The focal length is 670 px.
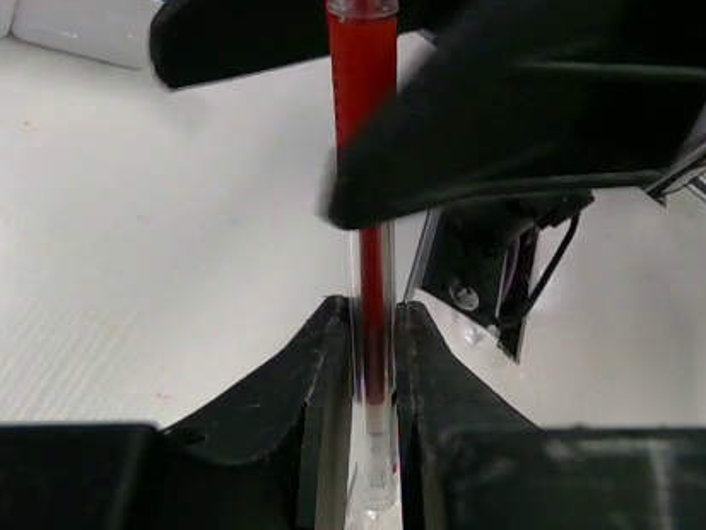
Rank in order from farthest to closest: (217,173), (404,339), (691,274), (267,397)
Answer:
(691,274) → (217,173) → (404,339) → (267,397)

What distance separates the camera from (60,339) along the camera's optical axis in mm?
380

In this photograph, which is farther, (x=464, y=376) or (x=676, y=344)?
(x=676, y=344)

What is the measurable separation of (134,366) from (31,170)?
0.14 meters

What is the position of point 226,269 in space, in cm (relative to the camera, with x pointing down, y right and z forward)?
(0.2, -8.4, 45.8)

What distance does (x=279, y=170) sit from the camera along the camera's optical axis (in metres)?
0.53

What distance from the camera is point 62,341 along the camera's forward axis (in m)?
0.38

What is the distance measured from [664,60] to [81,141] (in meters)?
0.41

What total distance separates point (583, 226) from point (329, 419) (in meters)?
0.68

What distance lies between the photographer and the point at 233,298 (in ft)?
1.48

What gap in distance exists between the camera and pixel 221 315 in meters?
0.44

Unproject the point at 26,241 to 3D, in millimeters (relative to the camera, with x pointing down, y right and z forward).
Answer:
(-14, -187, 397)

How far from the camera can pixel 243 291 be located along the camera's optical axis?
456mm

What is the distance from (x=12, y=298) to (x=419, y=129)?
34.7 cm

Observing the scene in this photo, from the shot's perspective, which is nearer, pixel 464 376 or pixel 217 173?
pixel 464 376

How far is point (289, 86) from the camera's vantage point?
0.58m

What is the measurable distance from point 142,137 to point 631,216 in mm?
577

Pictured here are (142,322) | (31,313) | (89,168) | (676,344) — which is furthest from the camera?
(676,344)

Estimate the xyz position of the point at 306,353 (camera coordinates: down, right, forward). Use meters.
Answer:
(0.014, -0.007, 0.109)

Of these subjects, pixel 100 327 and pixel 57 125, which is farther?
pixel 57 125

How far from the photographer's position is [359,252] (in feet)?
0.38

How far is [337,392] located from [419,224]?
0.48 metres

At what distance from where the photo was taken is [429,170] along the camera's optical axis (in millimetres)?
95
